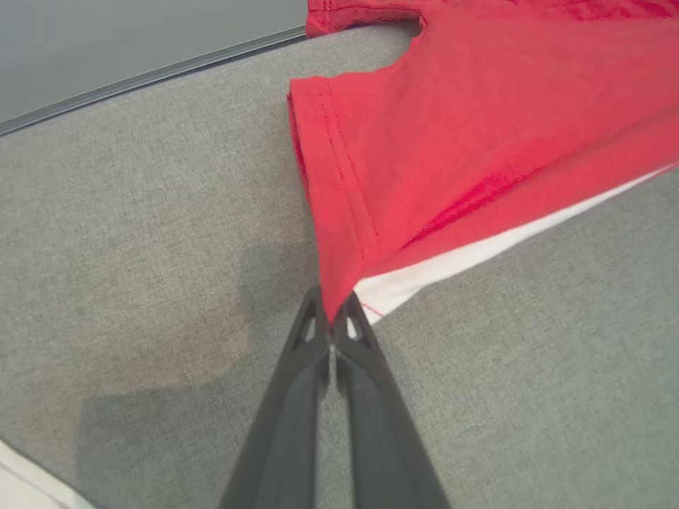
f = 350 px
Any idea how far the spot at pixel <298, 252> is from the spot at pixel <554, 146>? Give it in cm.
13.2 centimetres
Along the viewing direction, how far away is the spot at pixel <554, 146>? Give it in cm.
16.5 centimetres
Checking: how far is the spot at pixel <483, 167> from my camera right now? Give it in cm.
15.3 centimetres
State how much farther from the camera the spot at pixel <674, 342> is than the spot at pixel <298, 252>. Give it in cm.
2.7 centimetres
